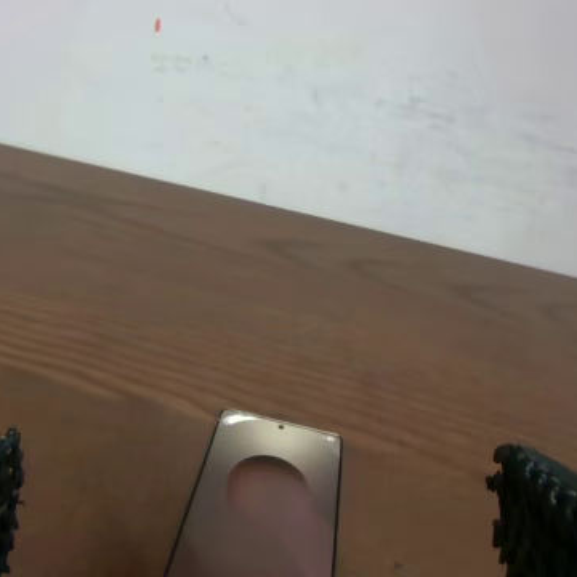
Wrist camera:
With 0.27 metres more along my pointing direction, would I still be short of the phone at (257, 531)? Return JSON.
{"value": false}
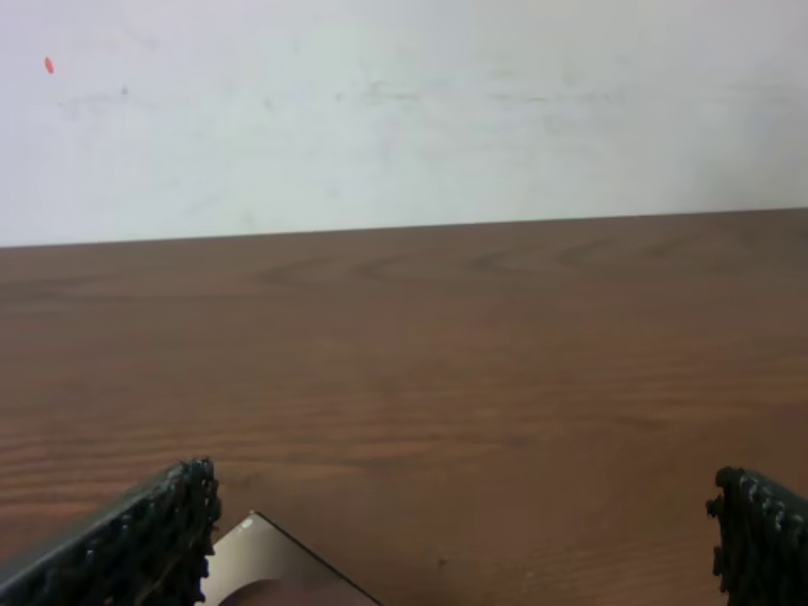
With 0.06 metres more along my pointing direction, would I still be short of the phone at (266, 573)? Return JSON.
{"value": true}
